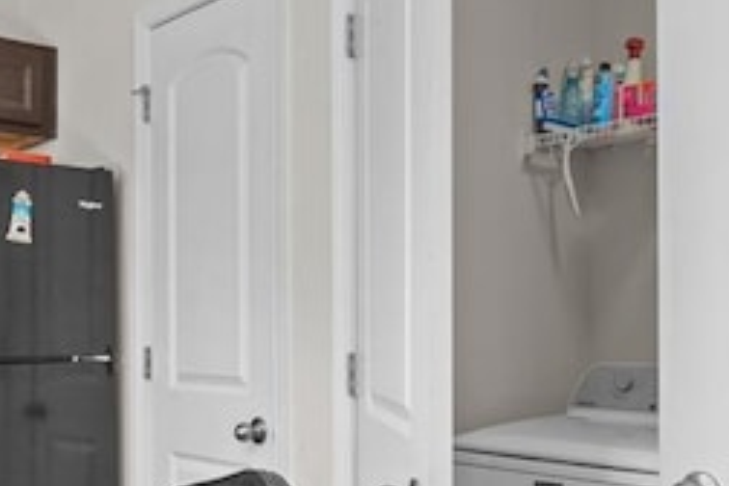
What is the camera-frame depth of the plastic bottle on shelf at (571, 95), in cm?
245.8
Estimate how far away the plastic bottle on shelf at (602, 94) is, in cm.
238.8
